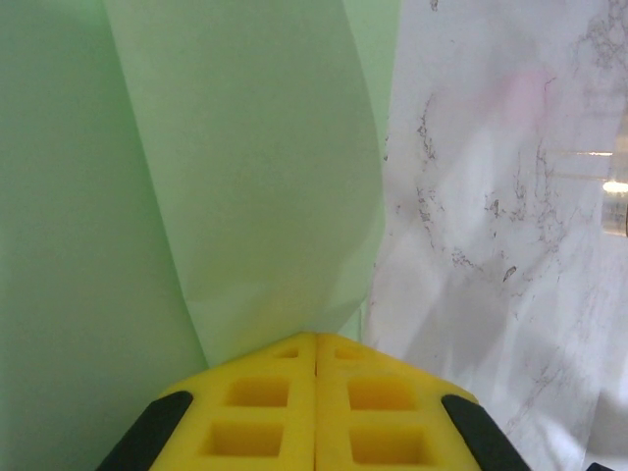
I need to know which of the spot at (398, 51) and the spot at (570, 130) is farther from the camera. The spot at (570, 130).
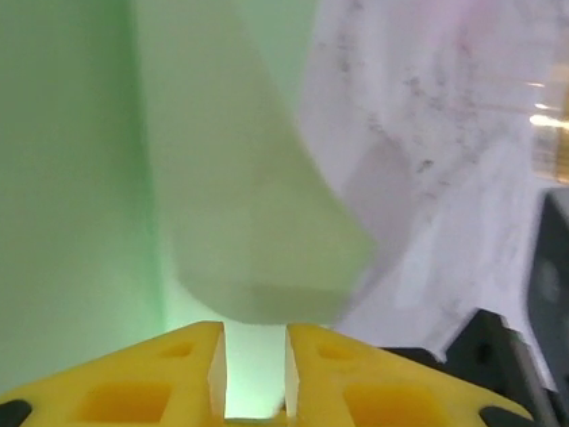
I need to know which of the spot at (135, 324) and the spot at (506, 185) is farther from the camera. The spot at (506, 185).
